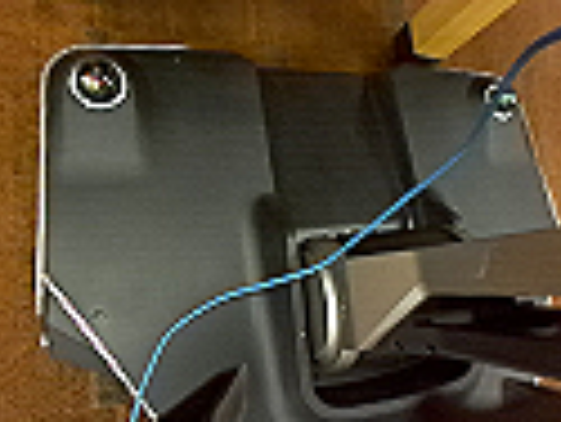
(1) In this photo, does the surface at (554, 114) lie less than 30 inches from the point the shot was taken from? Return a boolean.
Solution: False
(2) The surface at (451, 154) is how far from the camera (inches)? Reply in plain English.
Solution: The surface at (451, 154) lies at roughly 21.1 inches from the camera.
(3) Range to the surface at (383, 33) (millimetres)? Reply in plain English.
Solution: The camera sees the surface at (383, 33) at a depth of 896 millimetres.
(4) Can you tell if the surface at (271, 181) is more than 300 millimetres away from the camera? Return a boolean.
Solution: True
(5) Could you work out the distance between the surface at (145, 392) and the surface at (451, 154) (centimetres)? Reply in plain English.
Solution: The surface at (145, 392) and the surface at (451, 154) are 45.2 centimetres apart.
